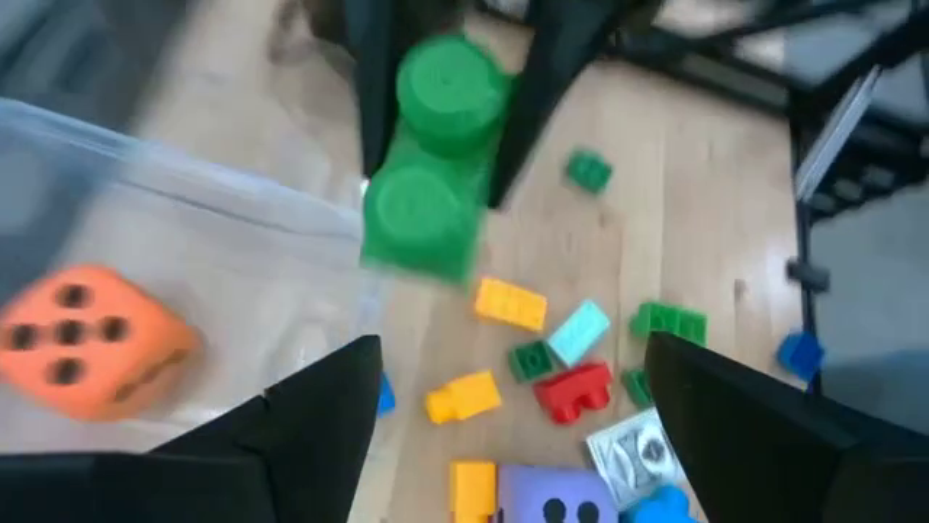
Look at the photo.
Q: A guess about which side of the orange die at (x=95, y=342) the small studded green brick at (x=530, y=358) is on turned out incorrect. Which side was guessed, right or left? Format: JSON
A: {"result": "left"}
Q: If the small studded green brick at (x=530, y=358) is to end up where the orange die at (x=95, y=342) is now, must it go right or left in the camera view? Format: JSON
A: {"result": "left"}
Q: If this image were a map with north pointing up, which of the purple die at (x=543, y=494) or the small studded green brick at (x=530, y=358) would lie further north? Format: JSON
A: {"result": "the small studded green brick"}
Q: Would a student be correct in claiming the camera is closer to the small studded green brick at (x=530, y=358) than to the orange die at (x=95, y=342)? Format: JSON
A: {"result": "no"}
